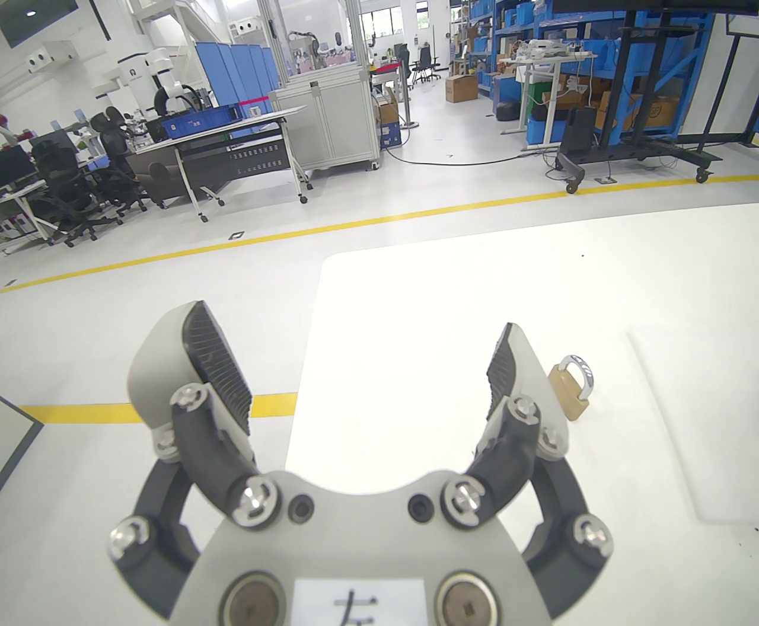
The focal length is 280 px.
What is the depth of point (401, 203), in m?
2.324
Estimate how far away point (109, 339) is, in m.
1.668
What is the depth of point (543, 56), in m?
2.215
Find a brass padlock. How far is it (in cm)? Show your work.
Location: (573, 398)
Opposite edges: (562, 360), (586, 408)
Size in the image = sqrt((586 - 562)^2 + (408 - 360)^2) = 54 px
Actual size ≈ 4.7 cm
Distance from the camera = focal length * actual size / size in the image = 280 * 4.7 / 54 = 24.4 cm
